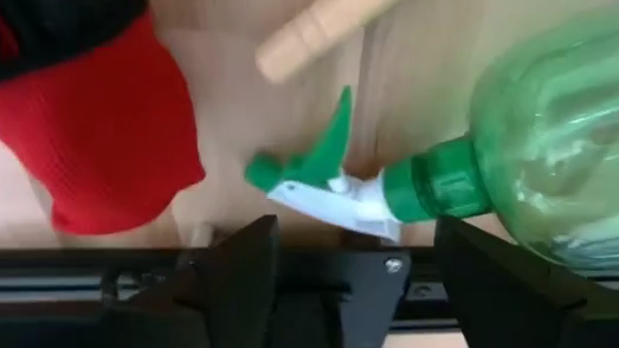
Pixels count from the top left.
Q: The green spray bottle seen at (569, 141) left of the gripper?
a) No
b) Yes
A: a
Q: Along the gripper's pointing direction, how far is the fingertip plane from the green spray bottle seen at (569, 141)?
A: 1.6 cm.
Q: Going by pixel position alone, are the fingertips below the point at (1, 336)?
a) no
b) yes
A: a
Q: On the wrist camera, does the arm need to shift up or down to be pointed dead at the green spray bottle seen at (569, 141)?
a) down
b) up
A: b
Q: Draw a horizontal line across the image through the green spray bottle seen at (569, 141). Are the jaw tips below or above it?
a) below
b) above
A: a
